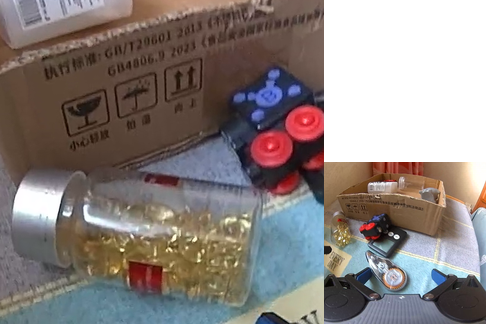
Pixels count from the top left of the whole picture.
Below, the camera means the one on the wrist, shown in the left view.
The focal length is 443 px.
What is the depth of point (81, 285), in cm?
18.6
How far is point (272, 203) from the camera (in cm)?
20.4
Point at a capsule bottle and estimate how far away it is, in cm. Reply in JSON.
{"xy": [149, 237], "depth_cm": 15.5}
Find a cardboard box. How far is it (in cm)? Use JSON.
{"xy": [233, 73], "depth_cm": 20.5}
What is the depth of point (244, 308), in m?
0.172
